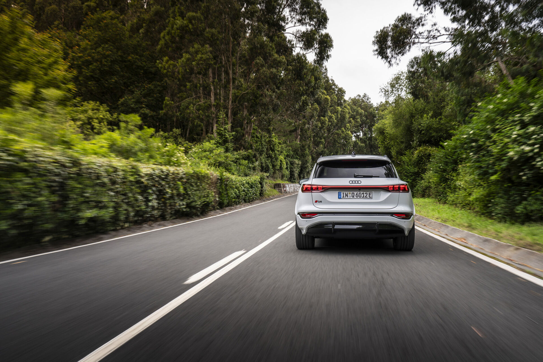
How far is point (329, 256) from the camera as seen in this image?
578 cm

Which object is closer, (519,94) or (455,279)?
(455,279)

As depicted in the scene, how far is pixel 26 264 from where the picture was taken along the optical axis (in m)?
5.27

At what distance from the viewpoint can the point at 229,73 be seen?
97.8ft

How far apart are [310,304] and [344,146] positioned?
58891mm

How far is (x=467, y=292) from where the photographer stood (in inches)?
153

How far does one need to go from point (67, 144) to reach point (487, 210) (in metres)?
11.8

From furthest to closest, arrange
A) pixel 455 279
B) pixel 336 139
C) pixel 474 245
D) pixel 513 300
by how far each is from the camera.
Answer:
pixel 336 139 → pixel 474 245 → pixel 455 279 → pixel 513 300

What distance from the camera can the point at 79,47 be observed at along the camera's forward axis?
33750 mm

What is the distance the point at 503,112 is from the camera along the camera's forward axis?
901cm

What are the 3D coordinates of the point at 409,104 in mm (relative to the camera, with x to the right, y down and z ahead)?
(13087, -7303, 32906)

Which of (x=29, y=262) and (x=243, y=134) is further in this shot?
(x=243, y=134)

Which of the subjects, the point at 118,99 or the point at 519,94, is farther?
the point at 118,99

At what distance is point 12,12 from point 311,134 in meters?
40.4

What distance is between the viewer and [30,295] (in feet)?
12.3

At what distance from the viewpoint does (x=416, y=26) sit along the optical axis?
17.0 meters

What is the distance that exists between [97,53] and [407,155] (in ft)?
96.5

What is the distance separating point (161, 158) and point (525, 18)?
1472cm

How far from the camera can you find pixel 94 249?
6.59 meters

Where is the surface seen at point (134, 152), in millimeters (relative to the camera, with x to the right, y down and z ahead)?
(-5177, -1074, 13070)

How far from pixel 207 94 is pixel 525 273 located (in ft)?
105

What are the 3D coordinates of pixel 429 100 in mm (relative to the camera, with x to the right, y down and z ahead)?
(9649, -4941, 21172)

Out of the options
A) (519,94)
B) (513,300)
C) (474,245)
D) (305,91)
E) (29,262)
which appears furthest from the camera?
(305,91)
